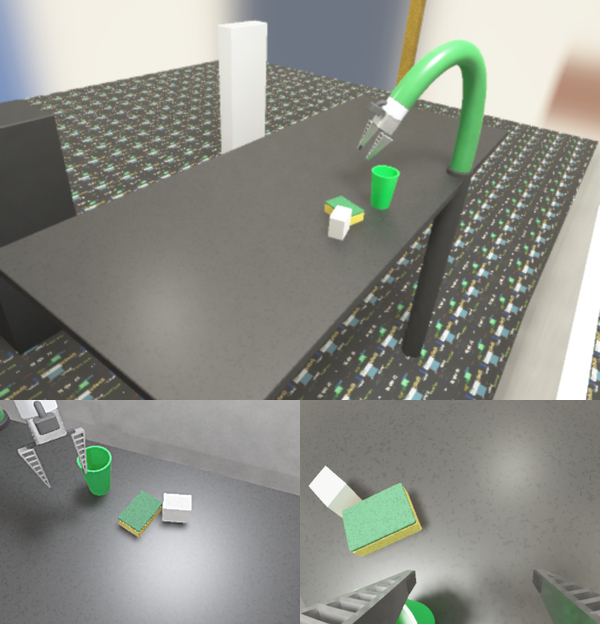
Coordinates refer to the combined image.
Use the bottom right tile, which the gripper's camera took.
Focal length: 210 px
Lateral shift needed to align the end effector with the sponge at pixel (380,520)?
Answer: left by 119 mm
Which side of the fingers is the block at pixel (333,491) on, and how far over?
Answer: left by 189 mm
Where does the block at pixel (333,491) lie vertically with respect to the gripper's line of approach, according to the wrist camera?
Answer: up by 53 mm
